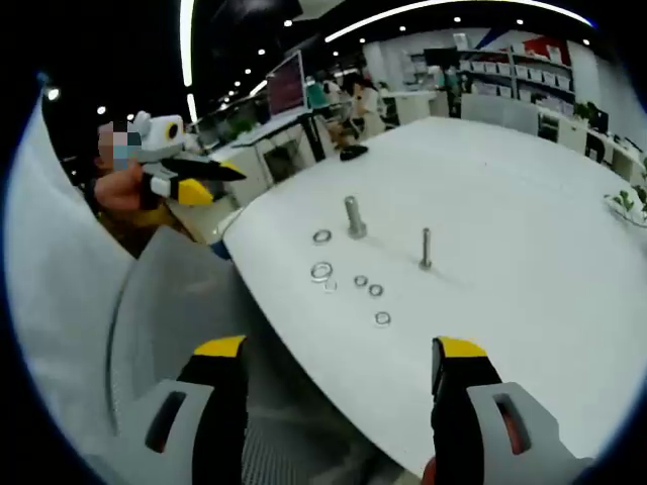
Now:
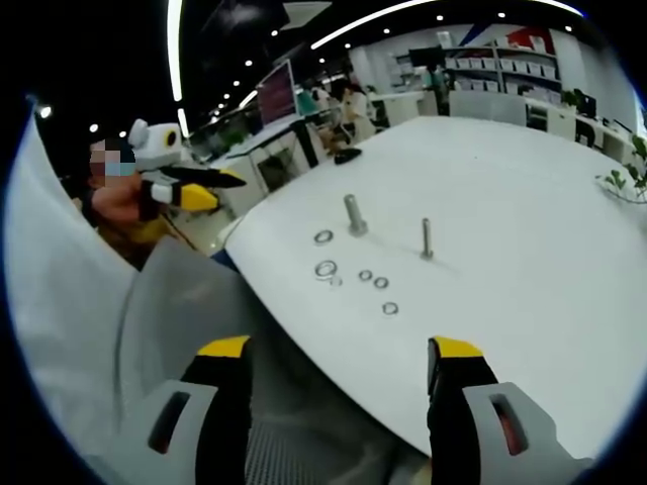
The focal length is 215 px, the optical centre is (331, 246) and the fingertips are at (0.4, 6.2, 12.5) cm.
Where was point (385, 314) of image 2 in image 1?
[377, 324]
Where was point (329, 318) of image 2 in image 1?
[321, 323]
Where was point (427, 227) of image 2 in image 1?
[427, 237]
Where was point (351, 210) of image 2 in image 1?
[351, 212]
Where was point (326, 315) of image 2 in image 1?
[318, 320]
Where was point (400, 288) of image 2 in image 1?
[395, 298]
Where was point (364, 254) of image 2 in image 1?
[361, 258]
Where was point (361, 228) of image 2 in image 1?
[360, 231]
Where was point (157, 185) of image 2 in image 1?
[156, 178]
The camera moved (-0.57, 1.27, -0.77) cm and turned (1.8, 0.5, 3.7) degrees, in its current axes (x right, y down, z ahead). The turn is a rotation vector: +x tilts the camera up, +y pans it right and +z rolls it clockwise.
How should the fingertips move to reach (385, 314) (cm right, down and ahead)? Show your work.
Match in image 1: (377, 324)
Lens distortion: too large to triangulate
Depth by eye ≈ 23.1 cm
Right of the camera ≈ 6.1 cm
Down from the camera ≈ 7.8 cm
Offset = (right, down, depth) − fingertips = (6.1, 7.8, 23.1) − (0.4, 6.2, 12.5) = (5.7, 1.6, 10.6) cm
Between the fingers? no
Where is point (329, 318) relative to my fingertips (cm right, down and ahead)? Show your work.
Match in image 1: (321, 323)
Lens distortion: small
With the camera's turn undone = (321, 323) rotated by (-1.8, -0.5, -3.7) degrees = (324, 331)
Disparity in y = 331 − 318 = 13 px
Pixels from centre = 331 − 246 = 85 px
Depth = (focal length × move down − pixels from centre × move ahead) / disparity = (215 × 1.27 − 85 × (-0.77)) / 13 = (273.05 − (-65.45)) / 13 = 338.5 / 13 = 26.0 cm
Right of the camera ≈ -0.3 cm
Down from the camera ≈ 9.1 cm
Offset = (right, down, depth) − fingertips = (-0.3, 9.1, 26.0) − (0.4, 6.2, 12.5) = (-0.7, 2.9, 13.5) cm
Between the fingers? no
